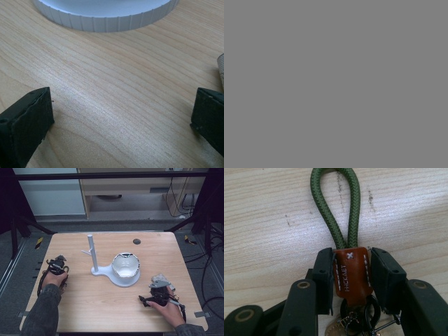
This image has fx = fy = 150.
### Say the depth of the point at column 6, row 14.
14.2 centimeters

### What distance separates the point at column 70, row 21 from the camera?
12.8 centimeters

### Roughly how far is the point at column 181, row 108 from the point at column 105, row 20 in the actual scene?
8.7 centimeters

### closest to cam between the point at column 59, row 147 and the point at column 155, row 58?
the point at column 59, row 147

### please estimate depth for the point at column 105, row 20
12.1 centimeters

### Tell me how far it is between the point at column 148, row 74 and the point at column 6, row 14.
14.5 centimeters

### Please report the distance between the lens and the point at column 148, row 74.
11.3 centimeters

